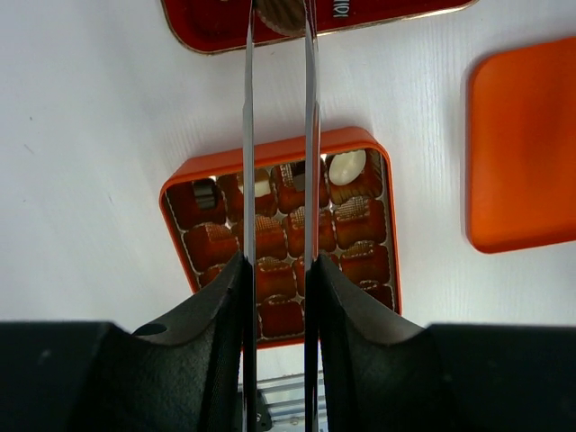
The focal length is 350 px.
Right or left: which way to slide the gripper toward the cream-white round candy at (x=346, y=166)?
Right.

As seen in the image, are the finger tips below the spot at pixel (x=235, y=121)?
Yes.

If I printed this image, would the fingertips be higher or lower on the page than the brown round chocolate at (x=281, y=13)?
Lower.

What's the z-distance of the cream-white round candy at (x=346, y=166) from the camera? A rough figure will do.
~302 mm.

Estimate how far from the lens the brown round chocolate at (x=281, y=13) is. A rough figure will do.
~189 mm.

